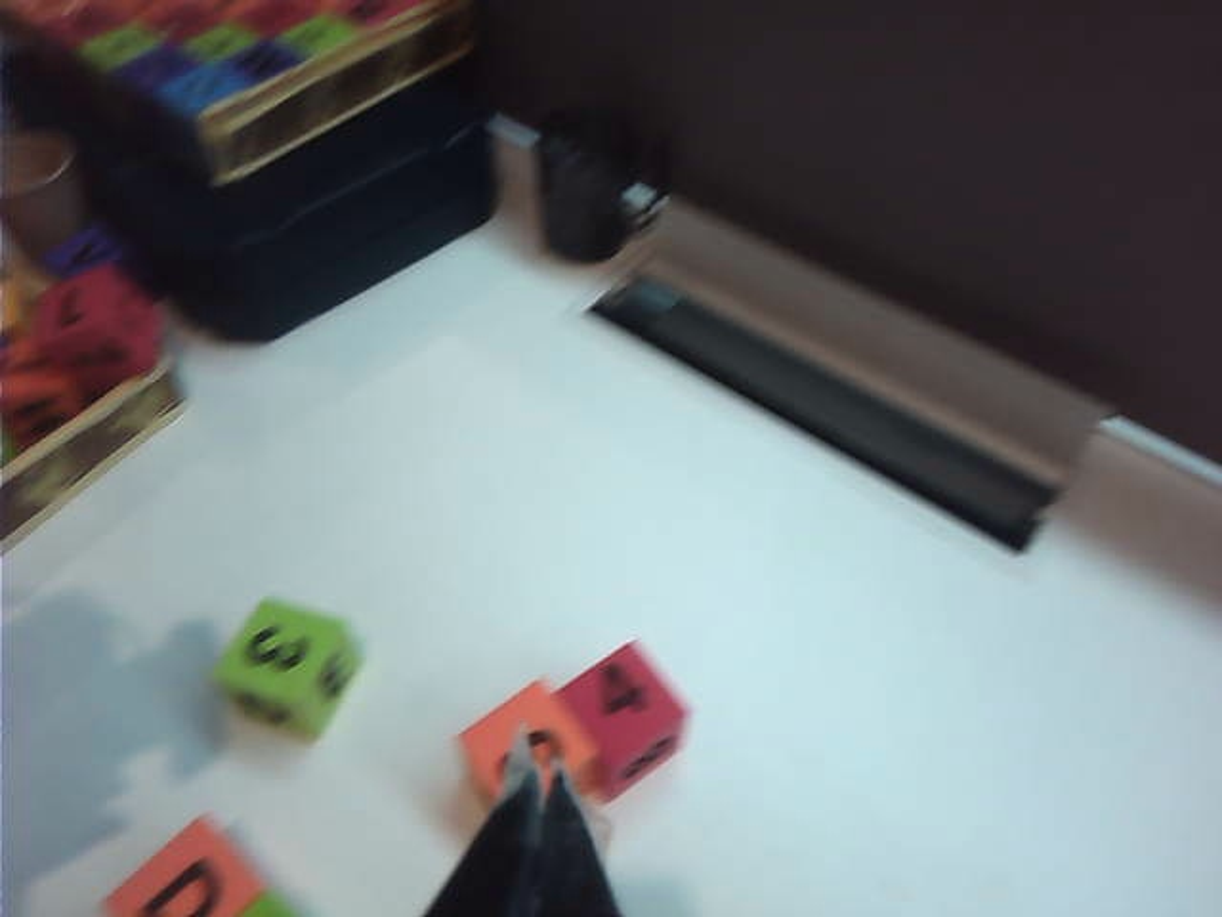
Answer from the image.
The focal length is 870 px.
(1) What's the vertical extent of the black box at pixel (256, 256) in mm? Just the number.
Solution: 95
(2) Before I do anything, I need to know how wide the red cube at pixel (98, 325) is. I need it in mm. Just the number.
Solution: 76
